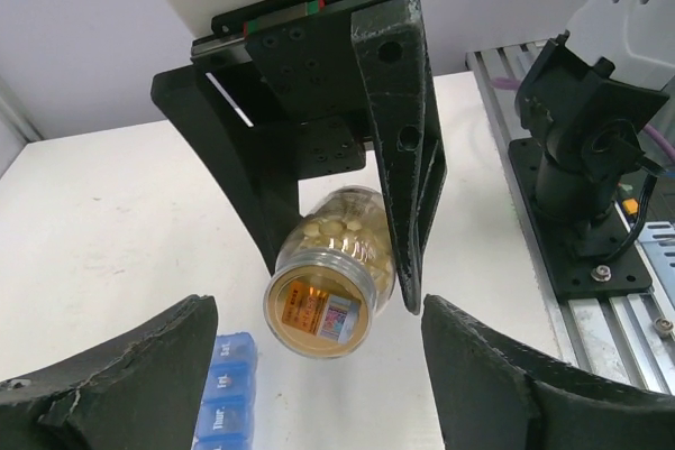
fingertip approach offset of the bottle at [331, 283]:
0.3 in
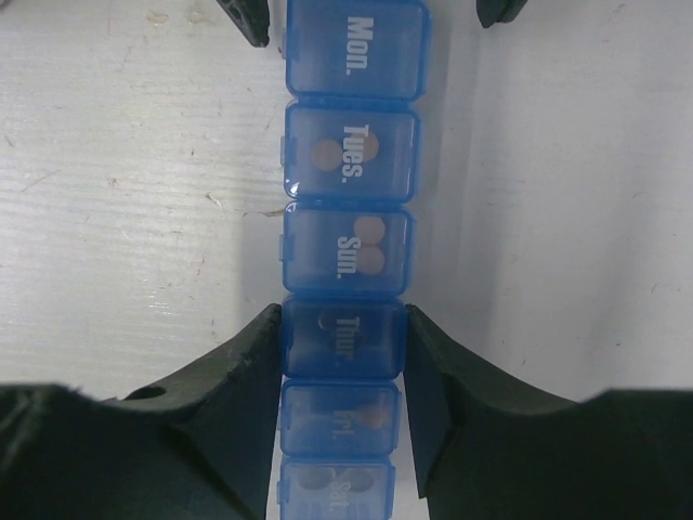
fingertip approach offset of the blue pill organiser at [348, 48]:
1.4 in
